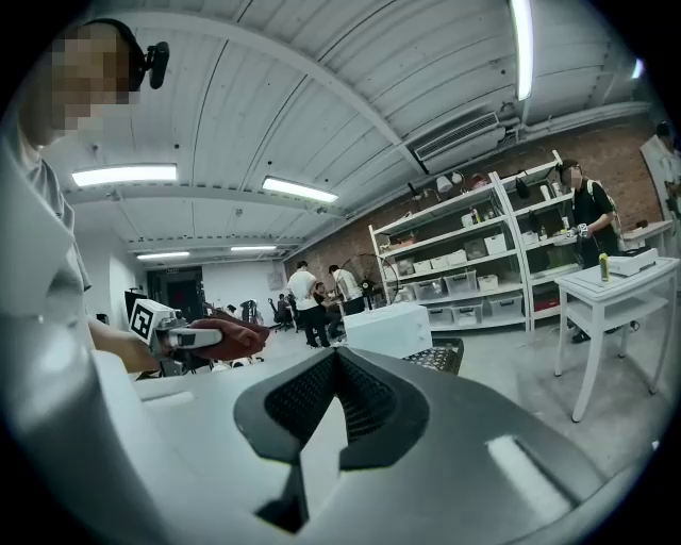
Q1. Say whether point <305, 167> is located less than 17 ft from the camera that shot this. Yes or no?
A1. yes

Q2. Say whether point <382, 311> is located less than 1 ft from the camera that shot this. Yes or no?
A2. no

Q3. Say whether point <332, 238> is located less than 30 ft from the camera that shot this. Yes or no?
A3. yes

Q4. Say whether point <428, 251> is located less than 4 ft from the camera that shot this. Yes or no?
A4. no

